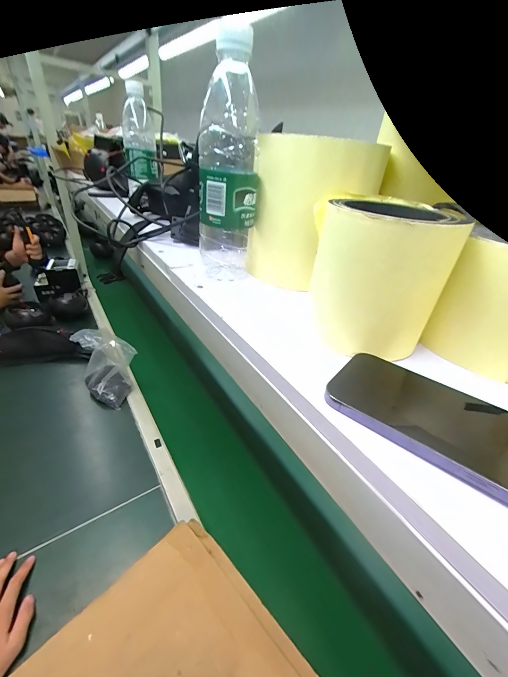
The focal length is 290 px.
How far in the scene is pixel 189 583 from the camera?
0.482 metres

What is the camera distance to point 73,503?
0.580 meters

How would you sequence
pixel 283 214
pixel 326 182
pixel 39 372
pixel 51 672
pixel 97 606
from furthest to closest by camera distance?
1. pixel 39 372
2. pixel 97 606
3. pixel 51 672
4. pixel 283 214
5. pixel 326 182

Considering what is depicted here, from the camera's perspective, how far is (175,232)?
0.466m

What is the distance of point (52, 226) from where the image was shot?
1908 mm

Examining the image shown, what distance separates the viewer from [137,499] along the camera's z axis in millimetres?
603

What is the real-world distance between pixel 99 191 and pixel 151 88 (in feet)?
2.403

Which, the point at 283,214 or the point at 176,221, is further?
the point at 176,221

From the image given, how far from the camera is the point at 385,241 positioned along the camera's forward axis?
19.1 cm

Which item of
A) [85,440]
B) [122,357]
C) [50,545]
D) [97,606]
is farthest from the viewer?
[122,357]

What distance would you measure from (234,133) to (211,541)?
62.8cm

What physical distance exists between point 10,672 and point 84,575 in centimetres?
14.3

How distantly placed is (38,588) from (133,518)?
0.559 ft

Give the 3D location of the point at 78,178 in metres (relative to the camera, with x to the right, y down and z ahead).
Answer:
(-0.650, -0.592, 1.063)

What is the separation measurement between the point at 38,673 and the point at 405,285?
0.659 m

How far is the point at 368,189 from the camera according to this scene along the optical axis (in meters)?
0.302

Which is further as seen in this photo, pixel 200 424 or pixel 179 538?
pixel 200 424

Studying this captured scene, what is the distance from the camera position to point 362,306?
219 millimetres

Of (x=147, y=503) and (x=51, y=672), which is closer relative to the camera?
(x=51, y=672)

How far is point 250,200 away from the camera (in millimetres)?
312

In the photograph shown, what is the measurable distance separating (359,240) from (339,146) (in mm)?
128

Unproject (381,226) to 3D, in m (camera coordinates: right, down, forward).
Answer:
(0.083, -0.073, 0.187)

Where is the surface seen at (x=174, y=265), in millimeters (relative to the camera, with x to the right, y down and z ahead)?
(-106, -98, 386)
